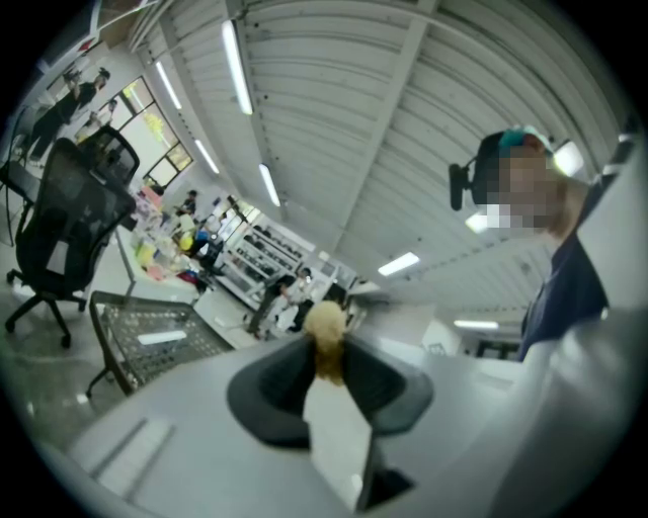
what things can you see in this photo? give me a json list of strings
["black office chair", "person with a blurred-out face", "ceiling lights", "windows", "cluttered table", "people in the background", "white surface", "fuzzy tan object", "dark curved parts"]
Find which of the surface at (x=264, y=234) and the surface at (x=440, y=160) lies farther from the camera.
The surface at (x=264, y=234) lies farther out.
Which is further into the scene, the spot at (x=326, y=335) or the surface at (x=418, y=143)?
The surface at (x=418, y=143) is further away.
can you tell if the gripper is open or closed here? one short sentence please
it's hard to tell, since the dark curved parts near the bottom don't clearly show whether they're open or shut.
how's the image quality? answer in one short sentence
it's a bit soft and grainy, with strong fisheye distortion and dark corners.
